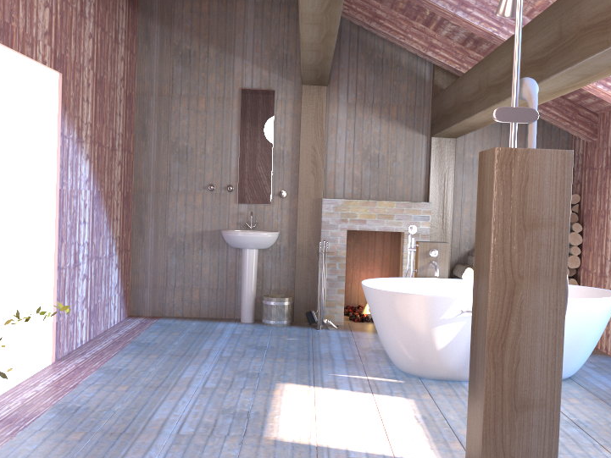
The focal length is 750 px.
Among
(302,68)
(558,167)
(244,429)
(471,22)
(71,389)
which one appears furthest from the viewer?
(302,68)

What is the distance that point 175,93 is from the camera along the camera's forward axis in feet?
25.8

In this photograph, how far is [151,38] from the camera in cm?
783

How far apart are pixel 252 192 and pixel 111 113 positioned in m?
1.66

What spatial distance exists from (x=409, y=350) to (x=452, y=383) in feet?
1.27

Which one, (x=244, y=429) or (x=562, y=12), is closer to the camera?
(x=562, y=12)

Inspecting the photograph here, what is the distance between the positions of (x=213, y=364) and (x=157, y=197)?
2672 millimetres

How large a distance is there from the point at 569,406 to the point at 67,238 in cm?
387

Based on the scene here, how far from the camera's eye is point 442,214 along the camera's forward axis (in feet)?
25.6

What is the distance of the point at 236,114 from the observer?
7855mm

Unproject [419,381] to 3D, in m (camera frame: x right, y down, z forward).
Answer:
(0.82, 1.10, 5.40)

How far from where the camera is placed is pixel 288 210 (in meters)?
7.89

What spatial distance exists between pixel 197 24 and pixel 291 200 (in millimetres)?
2053

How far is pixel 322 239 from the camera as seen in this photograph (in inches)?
303

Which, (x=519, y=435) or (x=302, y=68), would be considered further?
(x=302, y=68)

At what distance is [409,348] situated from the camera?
5.38m

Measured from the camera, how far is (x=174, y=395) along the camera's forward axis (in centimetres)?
482

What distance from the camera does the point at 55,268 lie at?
569 centimetres

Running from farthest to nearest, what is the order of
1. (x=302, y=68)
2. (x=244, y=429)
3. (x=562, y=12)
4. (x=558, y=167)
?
(x=302, y=68)
(x=244, y=429)
(x=562, y=12)
(x=558, y=167)

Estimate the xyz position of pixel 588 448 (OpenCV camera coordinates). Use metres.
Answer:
(1.53, 1.18, 4.00)

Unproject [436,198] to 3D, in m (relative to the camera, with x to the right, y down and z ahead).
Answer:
(1.37, -0.32, 7.80)

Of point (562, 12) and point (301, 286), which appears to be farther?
point (301, 286)

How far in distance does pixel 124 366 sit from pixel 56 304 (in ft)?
2.30
